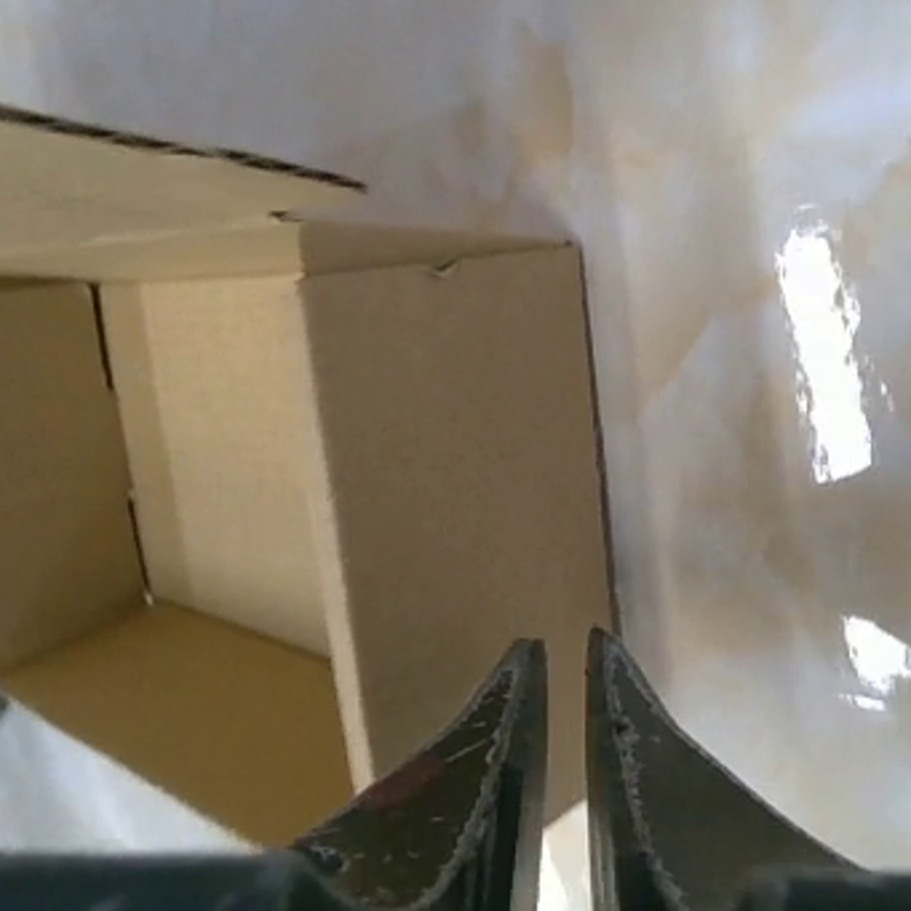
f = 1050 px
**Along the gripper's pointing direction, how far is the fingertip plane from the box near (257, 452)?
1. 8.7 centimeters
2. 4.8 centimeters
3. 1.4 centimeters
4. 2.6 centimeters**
1

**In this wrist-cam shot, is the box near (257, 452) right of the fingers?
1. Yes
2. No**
2

